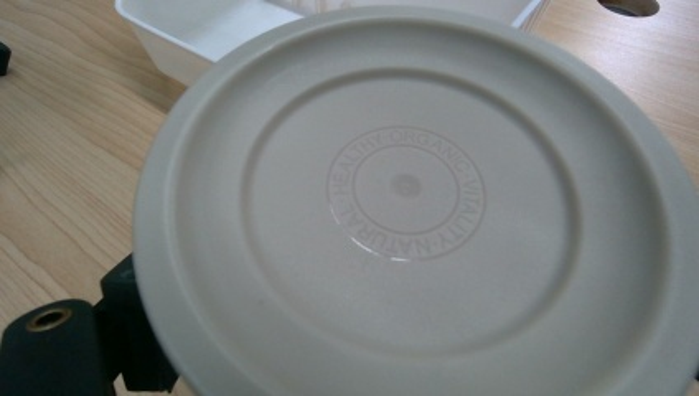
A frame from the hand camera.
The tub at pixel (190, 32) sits 26.7 cm from the camera.
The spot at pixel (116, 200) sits 19.7 cm from the camera.
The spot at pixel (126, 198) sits 19.7 cm from the camera.
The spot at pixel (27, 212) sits 19.3 cm from the camera.
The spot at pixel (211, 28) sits 27.8 cm from the camera.
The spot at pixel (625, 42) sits 27.4 cm from the camera.
